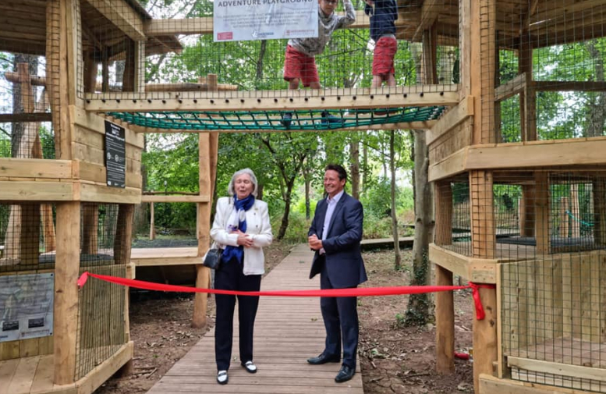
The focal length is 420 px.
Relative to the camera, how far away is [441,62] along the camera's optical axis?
18.3 ft

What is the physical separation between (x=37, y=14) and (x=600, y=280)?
20.1 feet

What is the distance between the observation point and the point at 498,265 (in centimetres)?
321

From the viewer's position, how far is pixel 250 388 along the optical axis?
3563 millimetres

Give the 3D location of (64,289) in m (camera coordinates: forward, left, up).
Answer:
(3.46, 1.97, -0.76)

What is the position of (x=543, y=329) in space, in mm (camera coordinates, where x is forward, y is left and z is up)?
(3548, -2042, -1127)

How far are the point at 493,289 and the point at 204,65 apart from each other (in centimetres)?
354

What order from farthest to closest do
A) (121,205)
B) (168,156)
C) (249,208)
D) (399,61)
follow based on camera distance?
1. (168,156)
2. (399,61)
3. (121,205)
4. (249,208)

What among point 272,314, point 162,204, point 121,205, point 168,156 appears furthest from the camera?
point 162,204

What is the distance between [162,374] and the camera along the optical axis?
4733 millimetres

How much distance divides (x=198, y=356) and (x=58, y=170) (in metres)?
2.28

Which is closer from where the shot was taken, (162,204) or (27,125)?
(27,125)

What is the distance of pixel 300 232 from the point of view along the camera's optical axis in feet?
56.0

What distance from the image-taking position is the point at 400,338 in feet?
19.0

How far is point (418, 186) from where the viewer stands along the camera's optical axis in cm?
635

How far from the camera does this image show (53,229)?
7552 millimetres

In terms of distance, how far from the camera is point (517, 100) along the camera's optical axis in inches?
320

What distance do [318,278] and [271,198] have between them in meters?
7.57

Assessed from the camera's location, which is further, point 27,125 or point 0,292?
point 27,125

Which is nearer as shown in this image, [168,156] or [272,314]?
[272,314]

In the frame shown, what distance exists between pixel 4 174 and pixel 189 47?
2.34 meters

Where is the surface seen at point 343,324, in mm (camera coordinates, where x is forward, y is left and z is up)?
(3738, -363, -1137)

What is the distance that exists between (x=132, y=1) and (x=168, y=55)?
151cm
